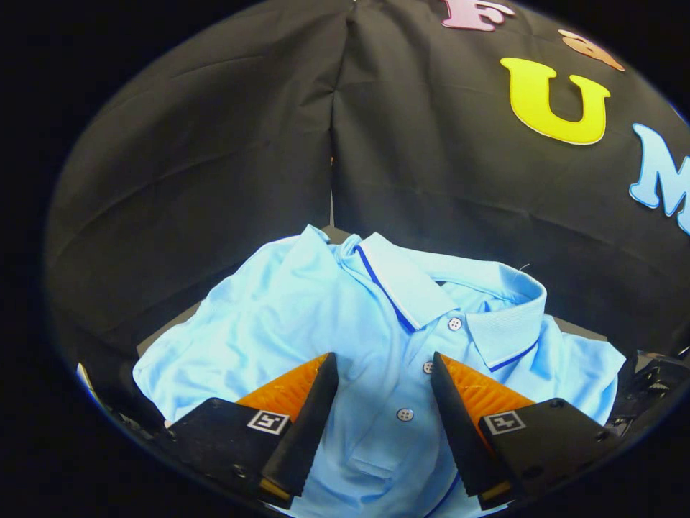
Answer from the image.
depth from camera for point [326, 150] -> About 59.2 centimetres.
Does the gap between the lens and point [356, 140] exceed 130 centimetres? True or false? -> False.
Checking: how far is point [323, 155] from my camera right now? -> About 59.4 centimetres.
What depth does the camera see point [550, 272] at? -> About 49.6 centimetres.
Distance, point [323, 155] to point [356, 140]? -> About 10.3 centimetres.
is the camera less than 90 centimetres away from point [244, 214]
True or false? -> True.
